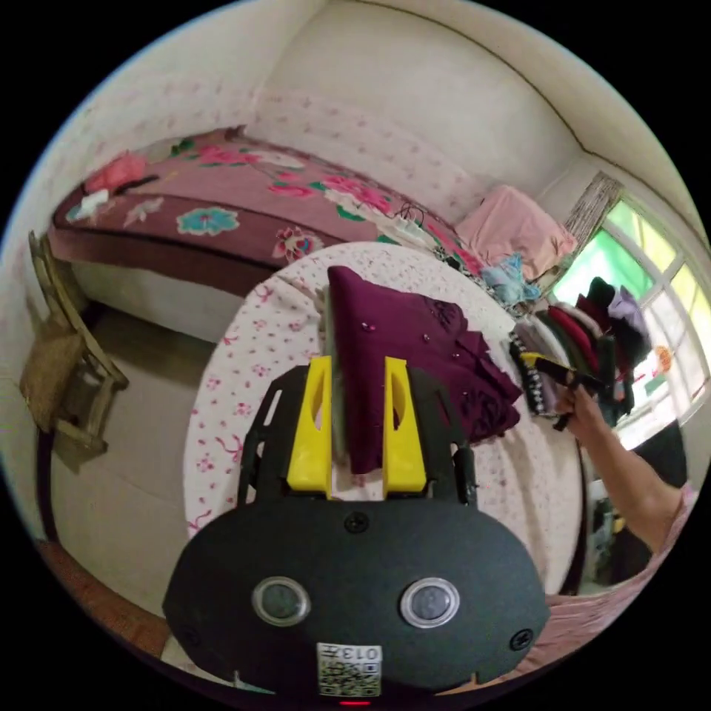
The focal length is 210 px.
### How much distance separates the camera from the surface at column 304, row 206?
63.4 cm

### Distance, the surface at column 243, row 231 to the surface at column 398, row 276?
42.8 cm

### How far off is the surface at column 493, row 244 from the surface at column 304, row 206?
153.5 cm

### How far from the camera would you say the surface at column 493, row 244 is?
133.9 cm

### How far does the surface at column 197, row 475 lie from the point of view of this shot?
15.0 cm

